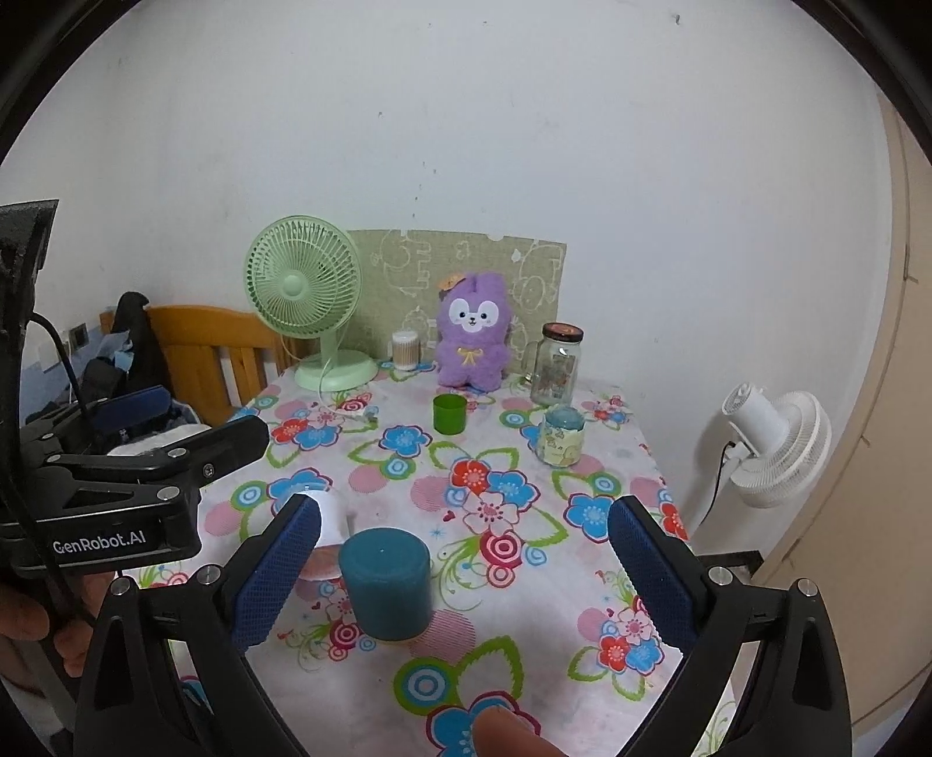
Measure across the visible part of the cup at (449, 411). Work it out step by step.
Physical size ≈ 6.5 cm
Endpoints: (449, 393), (449, 434)
Size in the image = 434 − 393 = 41 px
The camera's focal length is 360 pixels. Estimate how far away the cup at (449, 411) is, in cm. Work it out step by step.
Depth = focal length × physical size / size in the image = 360 × 6.5 / 41 = 57.1 cm
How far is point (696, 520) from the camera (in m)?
0.722
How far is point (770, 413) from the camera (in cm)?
53.4
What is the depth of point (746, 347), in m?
0.643
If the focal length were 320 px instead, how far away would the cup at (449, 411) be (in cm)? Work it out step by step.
Depth = focal length × physical size / size in the image = 320 × 6.5 / 41 = 50.7 cm
